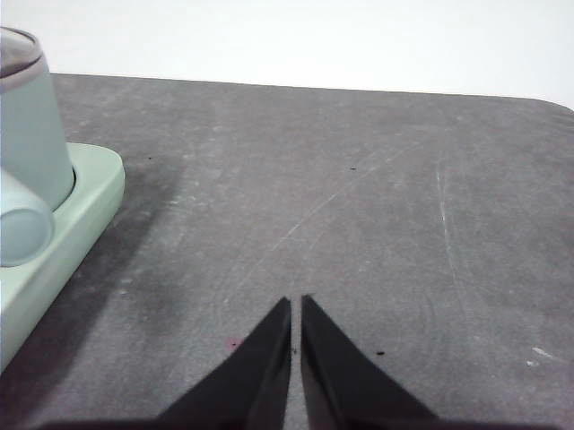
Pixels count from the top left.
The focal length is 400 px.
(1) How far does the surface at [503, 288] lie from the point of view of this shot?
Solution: 12 inches.
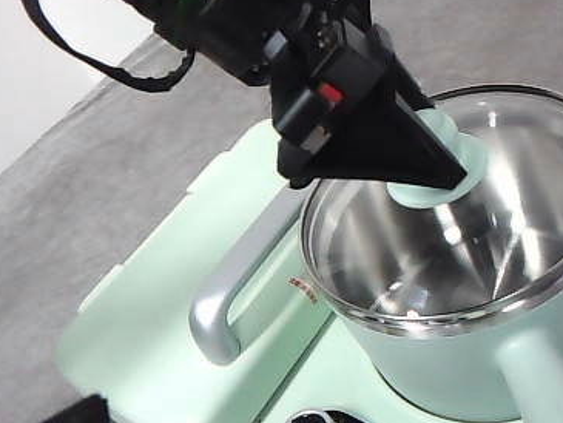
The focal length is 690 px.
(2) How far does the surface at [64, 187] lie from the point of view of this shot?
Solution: 33 inches.
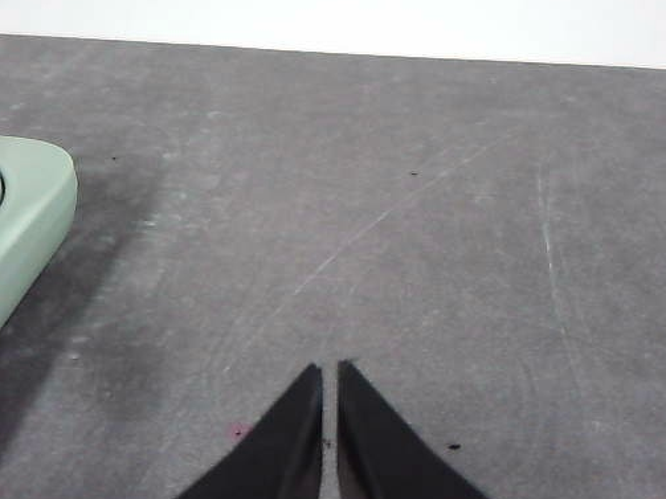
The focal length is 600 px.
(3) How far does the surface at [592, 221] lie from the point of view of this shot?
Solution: 16 inches.
